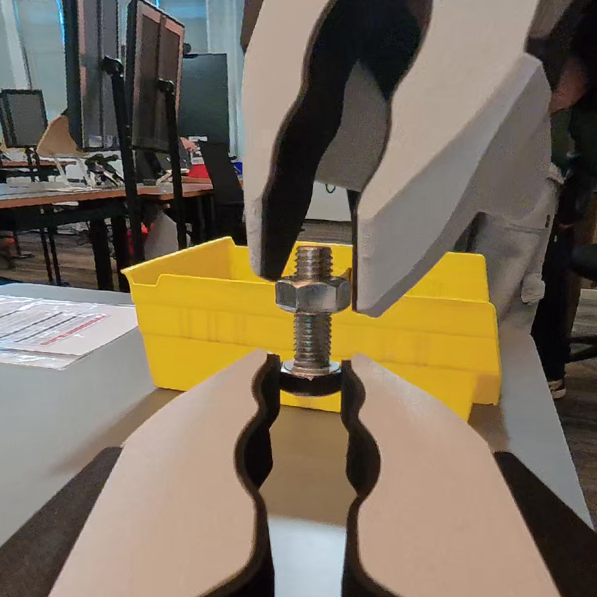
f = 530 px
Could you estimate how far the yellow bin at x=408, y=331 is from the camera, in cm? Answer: Approximately 37.2 cm.
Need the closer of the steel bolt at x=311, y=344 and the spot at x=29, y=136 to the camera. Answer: I'd say the steel bolt at x=311, y=344.
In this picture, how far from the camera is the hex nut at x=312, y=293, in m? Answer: Somewhere near 0.126 m.
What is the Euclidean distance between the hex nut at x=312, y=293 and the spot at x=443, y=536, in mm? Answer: I'd say 67 mm.
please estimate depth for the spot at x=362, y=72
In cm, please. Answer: Depth: 15.9 cm.
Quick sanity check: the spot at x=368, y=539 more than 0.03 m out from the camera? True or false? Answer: True
